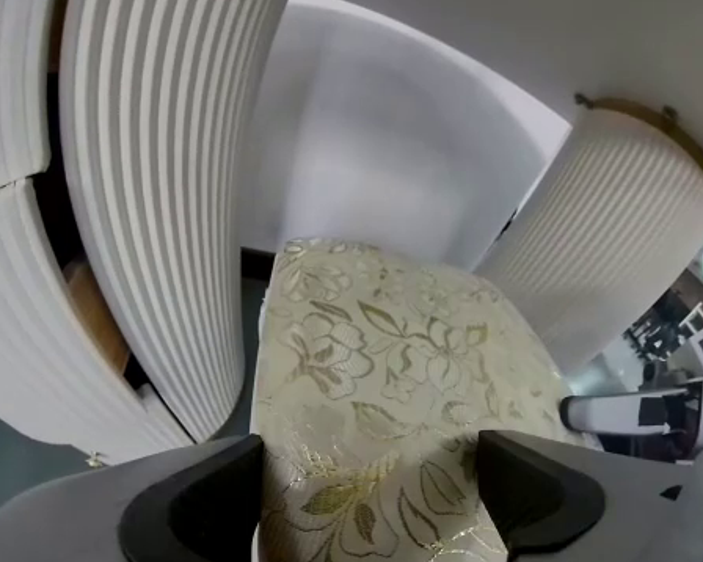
Operator: How far off is pixel (206, 201) from whoever took this picture? Use centimetres. Answer in JSON.
Robot: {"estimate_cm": 18.2}
Operator: From where the camera stands, is pixel (265, 471) or pixel (264, 379) closer? Answer in JSON.
Robot: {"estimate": "pixel (265, 471)"}
Operator: Can you tell how far pixel (265, 452) is from the camera? Use centimetres. Answer in JSON.
Robot: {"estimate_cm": 6.6}
Operator: Estimate how far from the lens pixel (565, 294) is. Use centimetres. Answer in JSON.
Robot: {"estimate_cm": 27.1}
Operator: please estimate depth for pixel (198, 358)
Use centimetres. Answer in JSON.
Robot: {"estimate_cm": 24.8}
